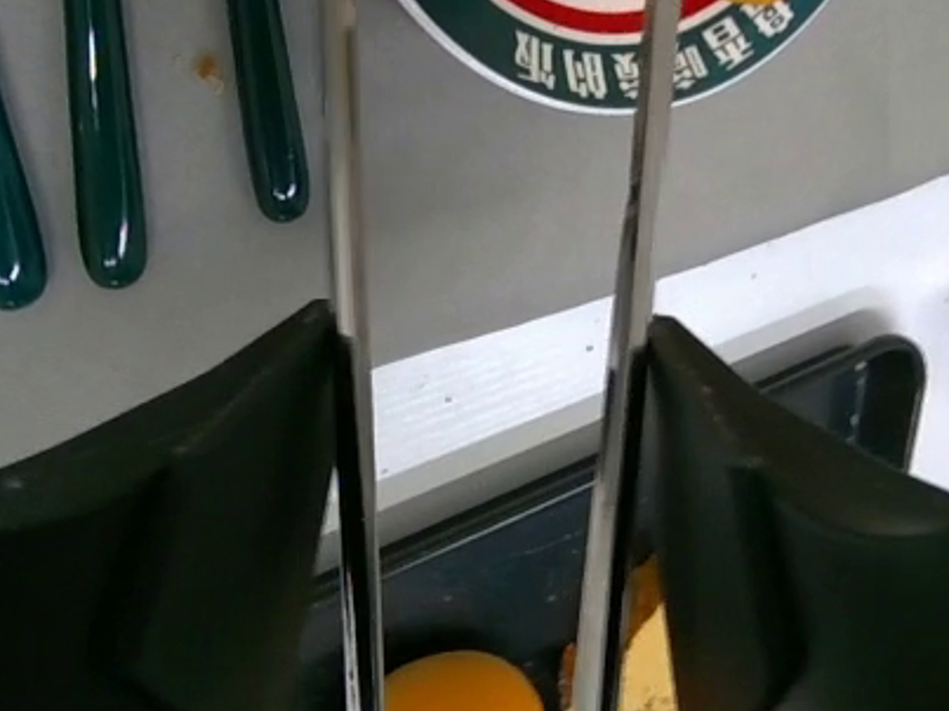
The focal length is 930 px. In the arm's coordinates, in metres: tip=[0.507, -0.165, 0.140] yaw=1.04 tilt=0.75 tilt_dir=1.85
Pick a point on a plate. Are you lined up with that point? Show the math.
Plate: at (573, 50)
Going straight down, the gripper lands at: (281, 162)
Gap right in the image ≈ 0.081 m
Gap up in the image ≈ 0.021 m
Image right, in the arm's axes = (cos(yaw), sin(yaw)) = (cos(1.04), sin(1.04)) = (0.506, 0.862)
Image up, in the arm's axes = (-sin(yaw), cos(yaw)) = (-0.862, 0.506)
Move = gap right × image right + gap up × image up = 0.081 × (0.506, 0.862) + 0.021 × (-0.862, 0.506) = (0.023, 0.080) m
New position = tip + move = (0.507, -0.165) + (0.023, 0.080) = (0.530, -0.085) m
Distance to move = √(0.023² + 0.080²) = 0.083 m
Lined up (within 0.02 m)? 0.083 ≥ 0.02, so no
